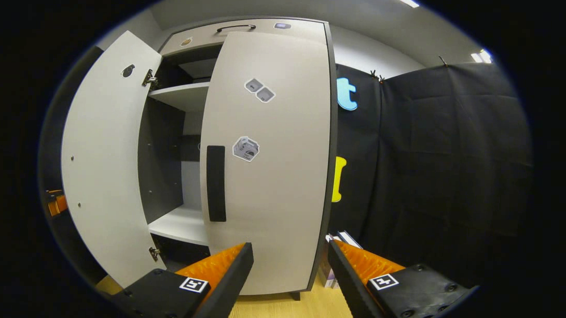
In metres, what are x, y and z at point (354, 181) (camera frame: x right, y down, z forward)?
(0.465, 0.157, 0.996)

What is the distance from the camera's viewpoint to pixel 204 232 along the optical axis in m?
0.404

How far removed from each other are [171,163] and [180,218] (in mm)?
235

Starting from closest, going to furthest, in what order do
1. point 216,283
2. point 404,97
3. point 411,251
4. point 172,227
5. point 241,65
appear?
point 216,283 < point 241,65 < point 172,227 < point 411,251 < point 404,97

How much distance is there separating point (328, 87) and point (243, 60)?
0.198 metres

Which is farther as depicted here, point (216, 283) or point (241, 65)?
point (241, 65)

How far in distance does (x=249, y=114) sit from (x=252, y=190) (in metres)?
0.167

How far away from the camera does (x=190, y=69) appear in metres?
0.486

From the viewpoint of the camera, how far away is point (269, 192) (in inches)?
12.39

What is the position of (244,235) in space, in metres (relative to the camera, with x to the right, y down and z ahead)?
(-0.082, 0.182, 0.309)

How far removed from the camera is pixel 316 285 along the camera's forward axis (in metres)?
0.485

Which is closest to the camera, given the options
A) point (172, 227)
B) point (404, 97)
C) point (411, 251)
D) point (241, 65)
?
point (241, 65)

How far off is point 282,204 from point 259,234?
0.092 metres

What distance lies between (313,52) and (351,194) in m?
0.957

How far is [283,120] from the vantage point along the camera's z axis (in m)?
0.314

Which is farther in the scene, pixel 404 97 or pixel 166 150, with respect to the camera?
pixel 404 97

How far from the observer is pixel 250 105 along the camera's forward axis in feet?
0.990

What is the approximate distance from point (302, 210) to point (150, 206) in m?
0.461

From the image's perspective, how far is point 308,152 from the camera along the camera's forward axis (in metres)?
0.325

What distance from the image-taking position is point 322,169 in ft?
1.089

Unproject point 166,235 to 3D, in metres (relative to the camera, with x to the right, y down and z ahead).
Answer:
(-0.338, 0.242, 0.341)

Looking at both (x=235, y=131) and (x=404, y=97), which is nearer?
(x=235, y=131)

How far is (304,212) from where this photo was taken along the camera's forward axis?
0.329 metres
